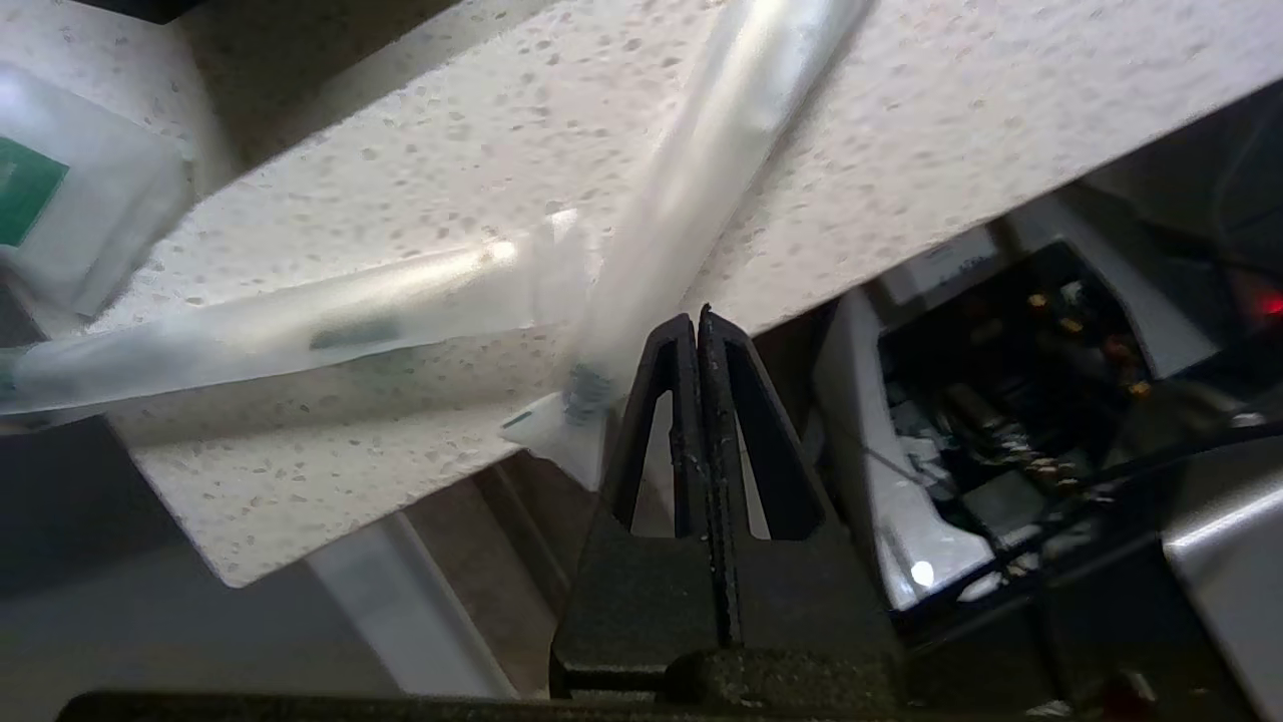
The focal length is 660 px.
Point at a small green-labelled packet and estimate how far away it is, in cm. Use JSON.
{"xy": [60, 201], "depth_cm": 19.2}
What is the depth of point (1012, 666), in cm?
25.3
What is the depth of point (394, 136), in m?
0.205
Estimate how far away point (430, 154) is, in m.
0.206
